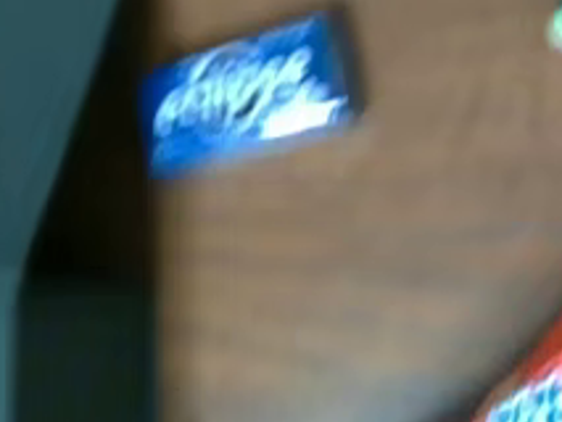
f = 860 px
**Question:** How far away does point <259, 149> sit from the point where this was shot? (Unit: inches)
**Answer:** 13.1in.

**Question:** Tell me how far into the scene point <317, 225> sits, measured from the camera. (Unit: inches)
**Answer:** 12.7in.

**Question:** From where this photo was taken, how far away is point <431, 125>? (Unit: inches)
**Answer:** 12.1in.

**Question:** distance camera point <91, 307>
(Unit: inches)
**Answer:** 12.1in.

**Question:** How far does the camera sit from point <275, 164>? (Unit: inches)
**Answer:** 13.0in.

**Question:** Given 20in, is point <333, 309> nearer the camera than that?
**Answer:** Yes.

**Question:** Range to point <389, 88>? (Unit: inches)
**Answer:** 12.3in.

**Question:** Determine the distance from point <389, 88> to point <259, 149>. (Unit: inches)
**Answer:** 2.2in.

